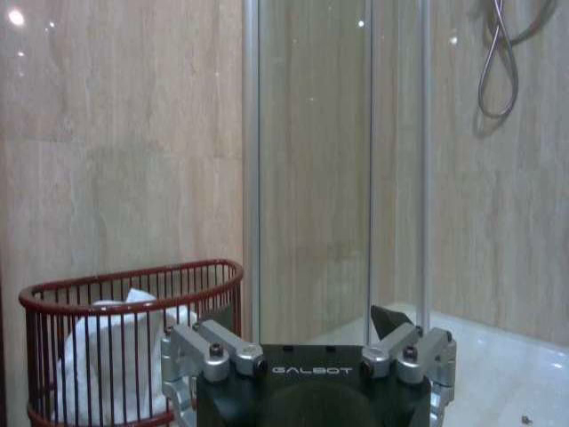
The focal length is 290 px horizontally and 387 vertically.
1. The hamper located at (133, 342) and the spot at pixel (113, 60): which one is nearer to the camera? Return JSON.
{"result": "hamper located at (133, 342)"}
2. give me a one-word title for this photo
bathroom
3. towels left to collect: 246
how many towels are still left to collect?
there are 246 towels left to collect.
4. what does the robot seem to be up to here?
it looks like it's dealing with laundry in a bathroom, though its gripper isn't holding anything yet.
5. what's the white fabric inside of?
it's inside the reddish-brown slatted basket.
